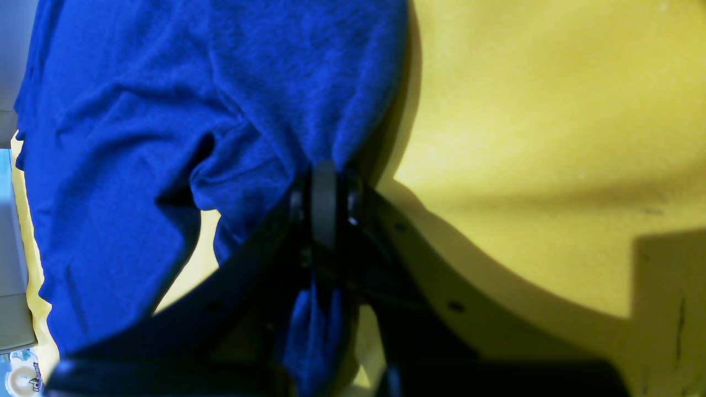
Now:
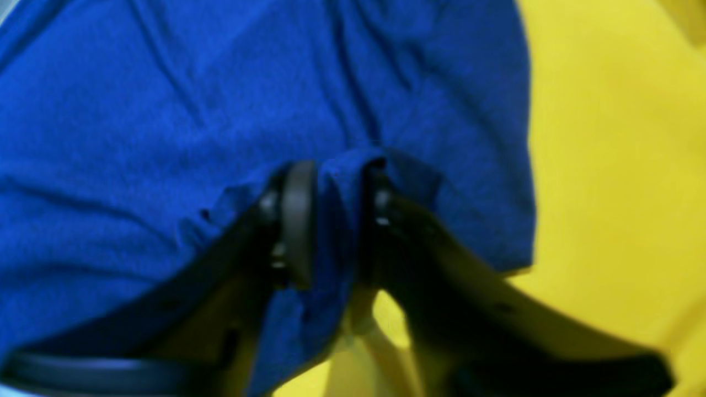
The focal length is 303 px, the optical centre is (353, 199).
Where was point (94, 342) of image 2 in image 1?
on the gripper
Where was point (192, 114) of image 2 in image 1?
out of view
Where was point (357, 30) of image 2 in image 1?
out of view
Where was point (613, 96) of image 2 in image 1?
out of view
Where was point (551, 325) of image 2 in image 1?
on the gripper
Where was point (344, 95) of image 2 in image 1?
out of view
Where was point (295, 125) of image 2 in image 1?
out of view
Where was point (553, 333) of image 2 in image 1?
on the gripper
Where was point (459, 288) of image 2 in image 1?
on the gripper
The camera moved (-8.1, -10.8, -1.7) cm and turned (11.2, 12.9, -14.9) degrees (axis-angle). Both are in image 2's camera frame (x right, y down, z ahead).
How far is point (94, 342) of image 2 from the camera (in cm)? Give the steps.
Same point in image 1: it moves with the camera, so can't triangulate
Estimated depth ≈ 4.7 cm
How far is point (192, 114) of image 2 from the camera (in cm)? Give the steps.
Same point in image 1: out of view, so can't triangulate
Estimated depth ≈ 17.3 cm
